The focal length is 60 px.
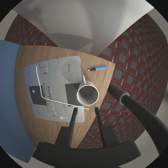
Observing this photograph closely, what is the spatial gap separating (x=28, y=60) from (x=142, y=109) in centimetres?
70.4

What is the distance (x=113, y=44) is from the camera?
1.104 meters

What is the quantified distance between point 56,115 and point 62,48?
1.467 ft

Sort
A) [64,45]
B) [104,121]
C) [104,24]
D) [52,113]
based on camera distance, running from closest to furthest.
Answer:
[104,24], [52,113], [64,45], [104,121]

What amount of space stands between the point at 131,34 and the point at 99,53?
1294 mm

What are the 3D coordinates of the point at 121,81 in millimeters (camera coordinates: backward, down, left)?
(-1267, -50, -827)

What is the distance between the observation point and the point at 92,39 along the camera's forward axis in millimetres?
565

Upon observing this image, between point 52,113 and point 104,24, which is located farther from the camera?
point 52,113

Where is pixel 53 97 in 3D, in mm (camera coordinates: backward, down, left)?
(-366, 81, 190)

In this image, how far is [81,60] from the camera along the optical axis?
328mm

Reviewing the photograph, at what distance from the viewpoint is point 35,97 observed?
0.369 m

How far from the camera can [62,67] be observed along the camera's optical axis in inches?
13.04

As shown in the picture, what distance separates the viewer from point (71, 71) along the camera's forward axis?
337 millimetres

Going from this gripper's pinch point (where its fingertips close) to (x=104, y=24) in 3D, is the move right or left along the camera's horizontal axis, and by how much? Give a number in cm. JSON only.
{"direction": "right", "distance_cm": 12.6}

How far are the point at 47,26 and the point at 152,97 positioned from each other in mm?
3190

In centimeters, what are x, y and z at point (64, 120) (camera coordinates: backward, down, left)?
(-40.6, 27.2, 14.2)

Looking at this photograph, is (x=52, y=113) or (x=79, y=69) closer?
(x=79, y=69)

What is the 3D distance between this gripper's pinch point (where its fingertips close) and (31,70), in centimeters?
43.0

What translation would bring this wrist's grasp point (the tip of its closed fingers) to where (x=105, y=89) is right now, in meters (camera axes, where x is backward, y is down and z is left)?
(-0.211, -0.028, -0.119)

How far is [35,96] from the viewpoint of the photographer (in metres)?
0.367

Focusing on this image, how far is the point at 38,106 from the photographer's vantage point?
1.255 ft

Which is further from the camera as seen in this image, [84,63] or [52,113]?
[52,113]

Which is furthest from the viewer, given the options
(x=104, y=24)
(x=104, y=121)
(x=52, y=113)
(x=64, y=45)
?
(x=104, y=121)

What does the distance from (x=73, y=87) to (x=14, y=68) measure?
579 mm

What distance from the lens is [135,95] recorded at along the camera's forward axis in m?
1.347

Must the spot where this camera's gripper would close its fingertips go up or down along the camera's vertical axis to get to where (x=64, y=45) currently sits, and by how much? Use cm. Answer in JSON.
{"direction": "up", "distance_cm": 72.1}

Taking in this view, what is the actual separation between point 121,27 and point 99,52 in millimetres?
637
